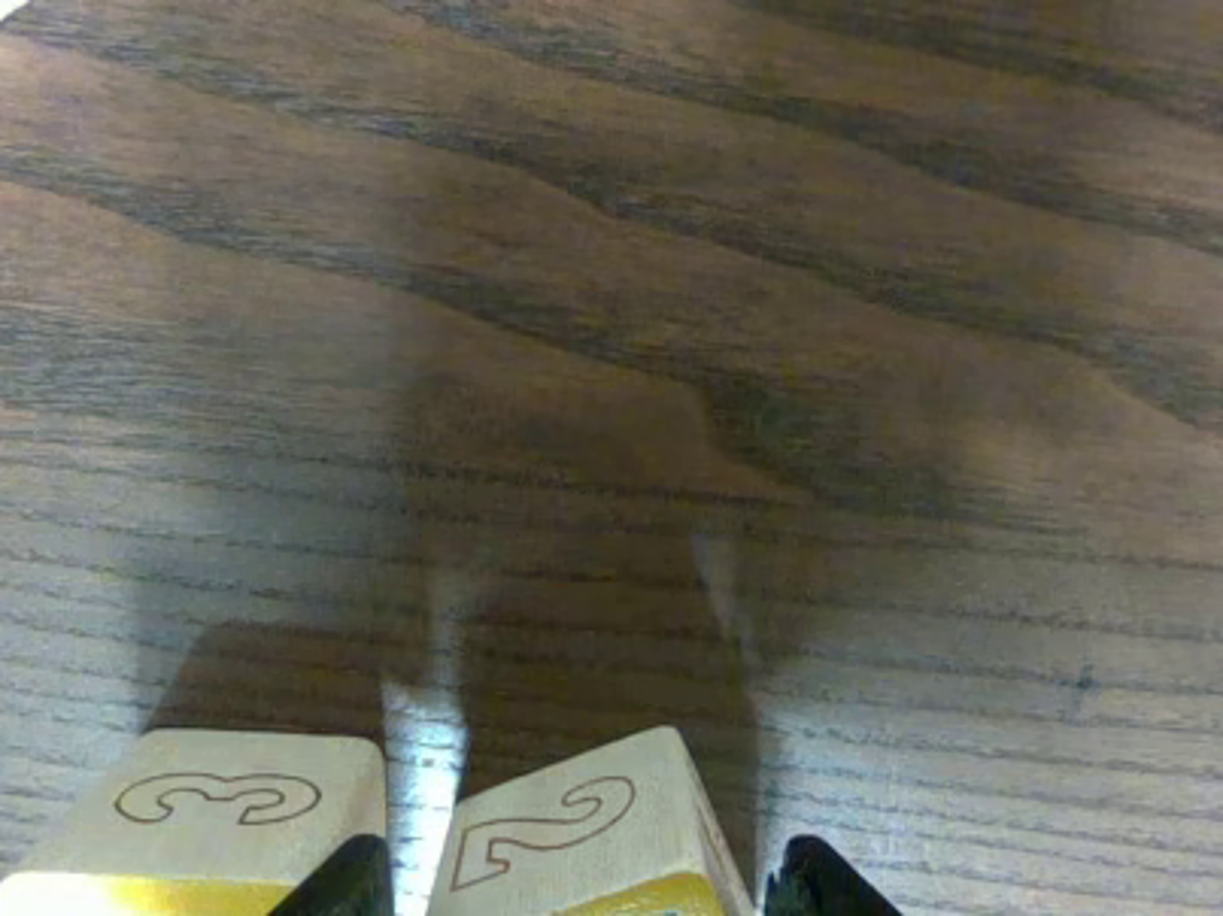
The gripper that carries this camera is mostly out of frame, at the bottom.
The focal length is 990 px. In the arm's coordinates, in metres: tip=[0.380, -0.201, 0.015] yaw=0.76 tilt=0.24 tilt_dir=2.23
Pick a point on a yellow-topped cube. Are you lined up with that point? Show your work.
Yellow-topped cube: at (584, 911)
Spot straight below the gripper: (563, 896)
Offset right in the picture ≈ 0.002 m
Offset up in the picture ≈ 0.004 m
Picture right, in the arm's axes = (cos(yaw), sin(yaw)) = (cos(0.76), sin(0.76)) = (0.725, 0.689)
Picture up, in the arm's axes = (-sin(yaw), cos(yaw)) = (-0.689, 0.725)
Move = offset right × picture right + offset up × picture up = 0.002 × (0.725, 0.689) + 0.004 × (-0.689, 0.725) = (-0.001, 0.004) m
Goal = tip + move = (0.380, -0.201) + (-0.001, 0.004) = (0.379, -0.197) m
Distance to move = √((-0.001)² + 0.004²) = 0.004 m
Lined up (within 0.02 m)? 0.004 < 0.02, so yes
